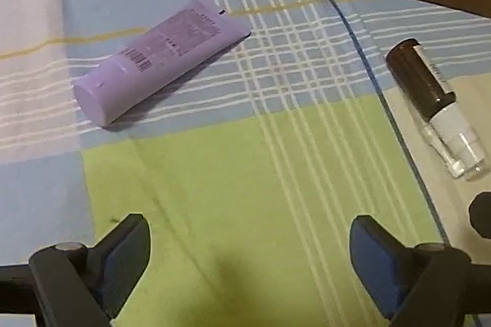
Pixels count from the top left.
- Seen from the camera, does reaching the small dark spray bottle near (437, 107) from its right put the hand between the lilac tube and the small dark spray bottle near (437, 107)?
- no
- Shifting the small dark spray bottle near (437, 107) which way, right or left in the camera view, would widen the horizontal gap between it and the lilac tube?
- right
